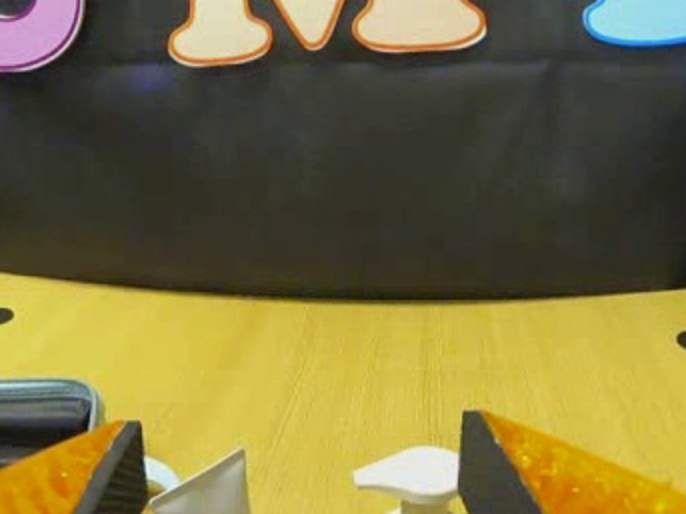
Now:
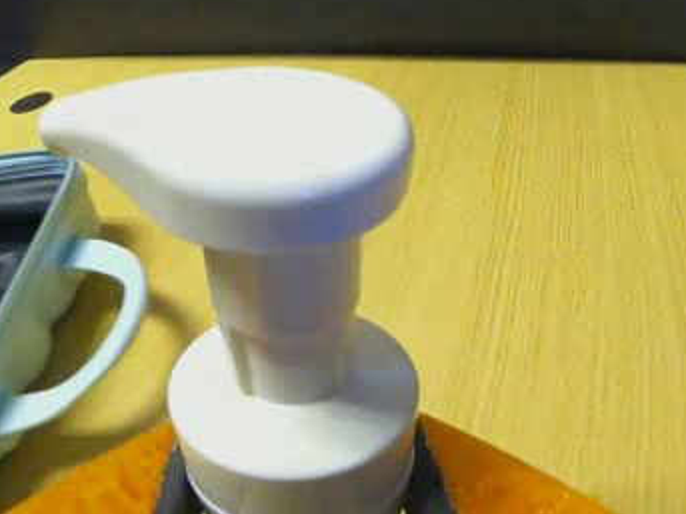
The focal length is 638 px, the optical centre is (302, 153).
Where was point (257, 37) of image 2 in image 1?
[204, 276]
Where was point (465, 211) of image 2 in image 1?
[407, 431]
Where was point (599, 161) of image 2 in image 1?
[502, 386]
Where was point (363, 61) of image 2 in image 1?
[298, 305]
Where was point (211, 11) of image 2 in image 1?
[165, 250]
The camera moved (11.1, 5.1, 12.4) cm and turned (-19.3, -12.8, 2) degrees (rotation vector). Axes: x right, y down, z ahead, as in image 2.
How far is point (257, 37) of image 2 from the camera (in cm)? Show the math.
In image 1: (204, 276)
Lens distortion: too large to triangulate
Estimated depth ≈ 71.2 cm
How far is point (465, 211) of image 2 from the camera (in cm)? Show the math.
In image 1: (407, 431)
Lens distortion: too large to triangulate
Estimated depth ≈ 42.4 cm
